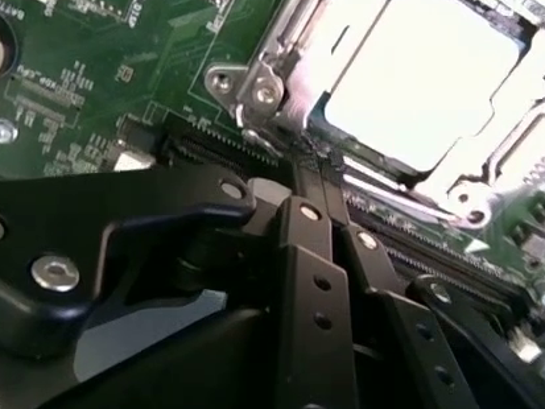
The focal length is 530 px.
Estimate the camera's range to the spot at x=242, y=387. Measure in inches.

Approximately 2.9 in

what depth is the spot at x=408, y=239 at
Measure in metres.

Approximately 0.176 m

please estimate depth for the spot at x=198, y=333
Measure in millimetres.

Approximately 80 mm

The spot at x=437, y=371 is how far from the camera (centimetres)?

Approximately 8.5 cm

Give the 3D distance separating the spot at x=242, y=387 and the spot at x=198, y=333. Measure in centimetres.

Approximately 1.1 cm

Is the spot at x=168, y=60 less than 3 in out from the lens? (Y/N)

N

